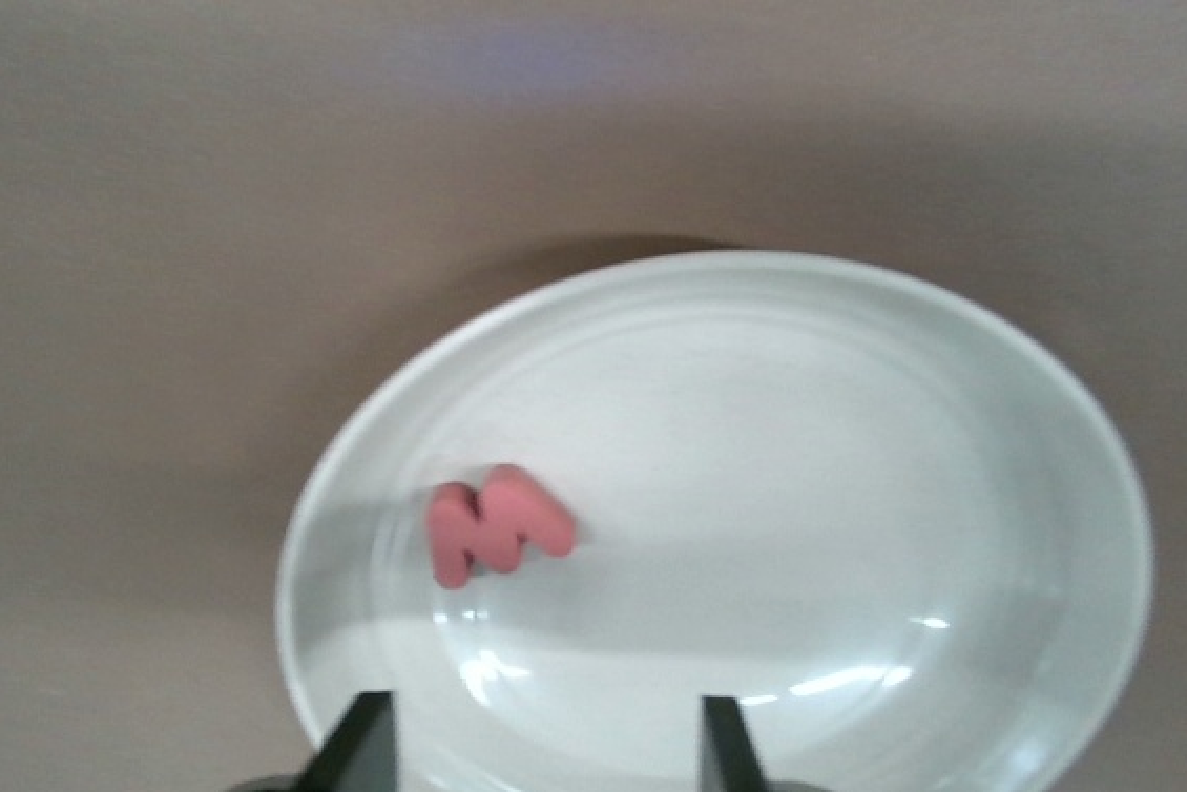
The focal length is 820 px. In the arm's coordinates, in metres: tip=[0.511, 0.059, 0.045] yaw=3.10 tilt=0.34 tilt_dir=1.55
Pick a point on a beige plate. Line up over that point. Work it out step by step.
Beige plate: pixel (875, 480)
Going straight down, the gripper lands at: (559, 597)
Gap right in the image ≈ 0.075 m
Gap up in the image ≈ 0.034 m
Image right, in the arm's axes = (cos(yaw), sin(yaw)) = (cos(3.10), sin(3.10)) = (-0.999, 0.042)
Image up, in the arm's axes = (-sin(yaw), cos(yaw)) = (-0.042, -0.999)
Move = gap right × image right + gap up × image up = 0.075 × (-0.999, 0.042) + 0.034 × (-0.042, -0.999) = (-0.076, -0.031) m
Target = tip + move = (0.511, 0.059) + (-0.076, -0.031) = (0.435, 0.028) m
Distance to move = √((-0.076)² + (-0.031)²) = 0.082 m
Lined up before the move (within 0.02 m)? 0.082 ≥ 0.02, so no
